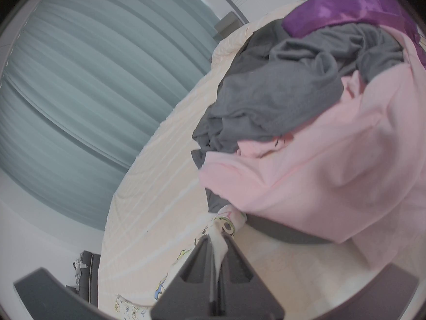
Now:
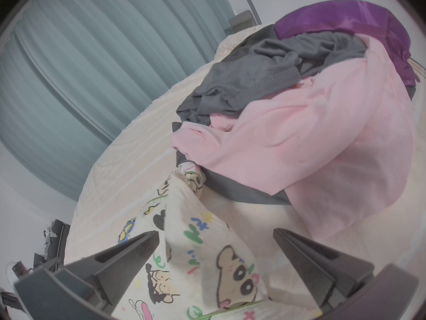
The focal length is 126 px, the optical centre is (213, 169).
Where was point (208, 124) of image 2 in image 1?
[236, 150]
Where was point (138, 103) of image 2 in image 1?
[145, 127]
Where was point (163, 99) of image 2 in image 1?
[171, 120]
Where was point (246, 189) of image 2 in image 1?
[304, 233]
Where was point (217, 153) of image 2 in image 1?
[266, 198]
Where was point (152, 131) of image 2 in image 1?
[167, 158]
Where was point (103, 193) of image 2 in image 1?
[129, 228]
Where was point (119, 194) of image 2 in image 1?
[147, 232]
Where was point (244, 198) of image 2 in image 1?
[301, 240]
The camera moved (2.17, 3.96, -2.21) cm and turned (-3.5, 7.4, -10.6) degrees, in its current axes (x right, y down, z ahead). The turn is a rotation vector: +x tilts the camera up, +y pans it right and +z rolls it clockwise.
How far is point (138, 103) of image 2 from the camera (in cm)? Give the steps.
Match in image 1: (145, 127)
Lens distortion: too large to triangulate
Estimated depth ≈ 100.9 cm
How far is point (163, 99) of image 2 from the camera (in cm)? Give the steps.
Match in image 1: (171, 120)
Lens distortion: too large to triangulate
Estimated depth ≈ 64.0 cm
